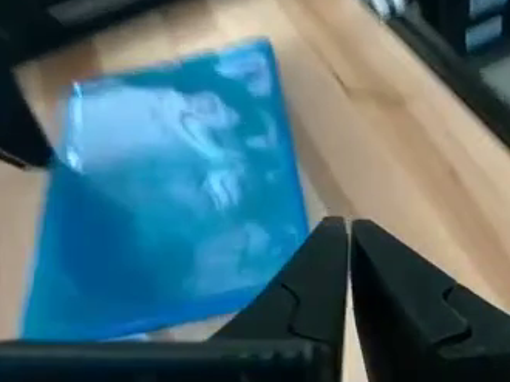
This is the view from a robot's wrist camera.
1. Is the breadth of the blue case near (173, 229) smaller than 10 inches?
Yes.
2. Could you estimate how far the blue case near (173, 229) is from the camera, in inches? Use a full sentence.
The blue case near (173, 229) lies at roughly 10 inches from the camera.
